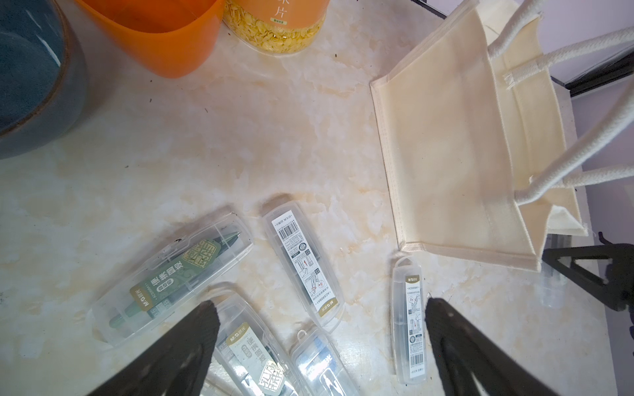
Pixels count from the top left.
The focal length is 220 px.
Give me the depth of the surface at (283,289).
roughly 24.2 centimetres
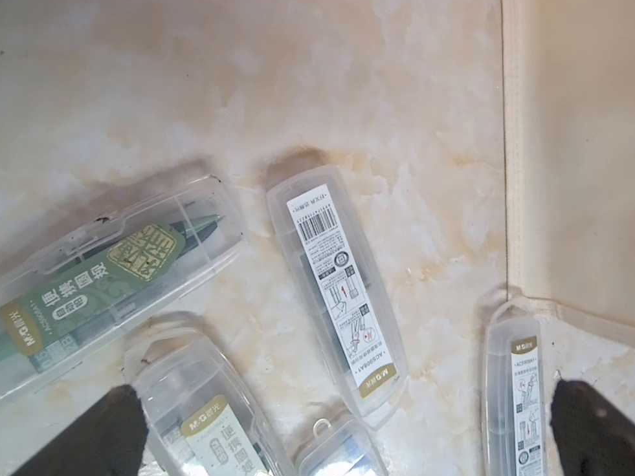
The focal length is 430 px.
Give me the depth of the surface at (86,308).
roughly 19.6 centimetres
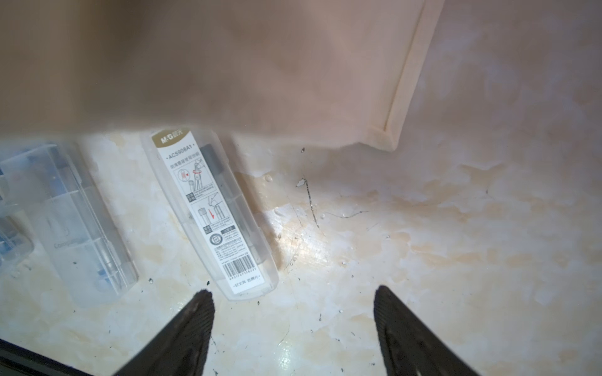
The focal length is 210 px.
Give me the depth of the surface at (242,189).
roughly 15.1 centimetres
